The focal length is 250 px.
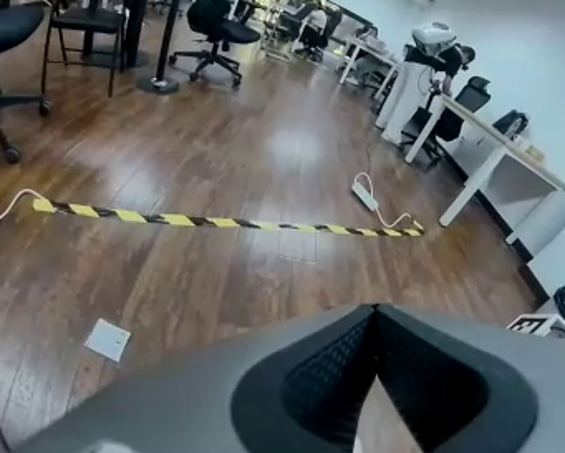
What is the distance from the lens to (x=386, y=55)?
127.98 inches

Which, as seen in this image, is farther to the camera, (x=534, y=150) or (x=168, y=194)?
(x=534, y=150)

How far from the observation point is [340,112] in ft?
8.250

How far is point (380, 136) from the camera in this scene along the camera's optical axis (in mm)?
2382

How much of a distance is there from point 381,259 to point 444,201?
1174 mm

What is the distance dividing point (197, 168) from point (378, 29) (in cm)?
545.7

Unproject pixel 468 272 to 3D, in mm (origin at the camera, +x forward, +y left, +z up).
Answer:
(1238, -1083, -327)

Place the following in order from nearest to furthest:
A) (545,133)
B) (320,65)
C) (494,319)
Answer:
(494,319) → (545,133) → (320,65)

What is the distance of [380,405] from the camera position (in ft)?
2.265

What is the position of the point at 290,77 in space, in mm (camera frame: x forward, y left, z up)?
(2809, -9, 1814)

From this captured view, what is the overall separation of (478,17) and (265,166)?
4.090 meters

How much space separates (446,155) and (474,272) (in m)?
2.162

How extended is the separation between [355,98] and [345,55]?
5.910 ft

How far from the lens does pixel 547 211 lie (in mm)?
1319

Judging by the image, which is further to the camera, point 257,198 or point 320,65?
point 320,65

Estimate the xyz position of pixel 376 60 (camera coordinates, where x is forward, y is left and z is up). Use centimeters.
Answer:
(353.6, -147.7, 288.6)

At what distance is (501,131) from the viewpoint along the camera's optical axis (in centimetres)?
163.5

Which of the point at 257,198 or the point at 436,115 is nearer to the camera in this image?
the point at 257,198

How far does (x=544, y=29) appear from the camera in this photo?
1157 millimetres

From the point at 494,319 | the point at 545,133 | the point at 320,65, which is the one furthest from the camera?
the point at 320,65

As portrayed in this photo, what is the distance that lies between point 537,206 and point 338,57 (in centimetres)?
479.8

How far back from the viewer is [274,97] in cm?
216.2

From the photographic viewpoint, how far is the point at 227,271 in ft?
3.003
